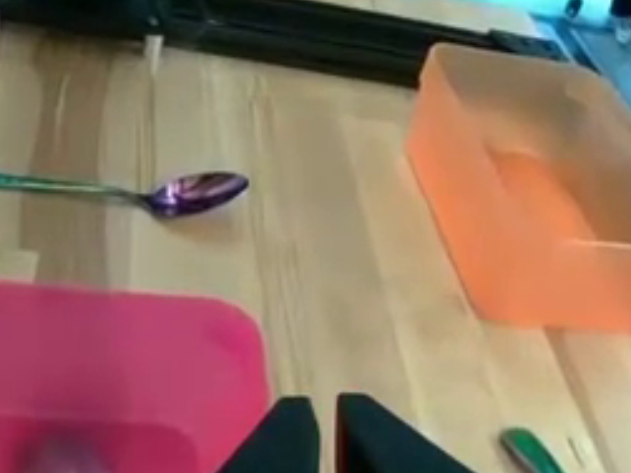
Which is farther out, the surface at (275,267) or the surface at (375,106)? It's the surface at (375,106).
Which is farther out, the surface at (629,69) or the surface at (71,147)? It's the surface at (629,69).
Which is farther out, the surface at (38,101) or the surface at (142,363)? It's the surface at (38,101).
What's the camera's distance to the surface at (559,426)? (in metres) Somewhere near 0.398 m.
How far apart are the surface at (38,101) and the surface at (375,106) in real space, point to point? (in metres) 0.232 m or so.
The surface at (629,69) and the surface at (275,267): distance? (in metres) Just about 3.012 m.
